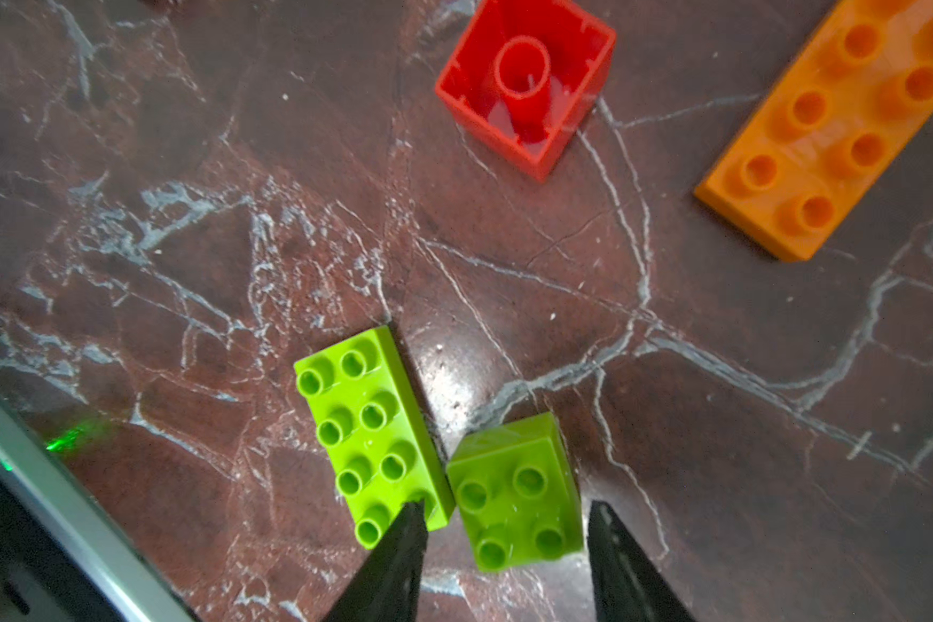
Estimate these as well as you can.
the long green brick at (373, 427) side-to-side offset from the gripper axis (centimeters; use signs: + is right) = -4.1
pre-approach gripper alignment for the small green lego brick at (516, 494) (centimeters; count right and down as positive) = 0.3, -0.3
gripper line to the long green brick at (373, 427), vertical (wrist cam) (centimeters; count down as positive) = -0.9
